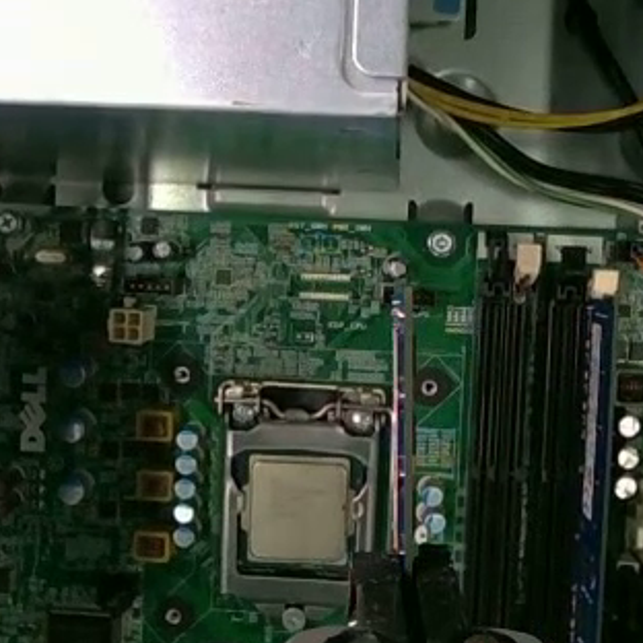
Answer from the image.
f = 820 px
(1) How long is the cpu socket seen at <303, 458> at its longest point, in mm? Roughly is fine. Reply in plain English.
Solution: Tip to tip, the cpu socket seen at <303, 458> measures about 65 millimeters.
(2) What does the cpu socket seen at <303, 458> measure across, in mm? Roughly is fine. Reply in plain English.
Solution: The cpu socket seen at <303, 458> measures 44 millimeters across.
(3) Checking: how far is the cpu socket seen at <303, 458> from my camera right now, in mm? Roughly is fine. Reply in plain English.
Solution: The photo places the cpu socket seen at <303, 458> at a depth of 242 millimeters.
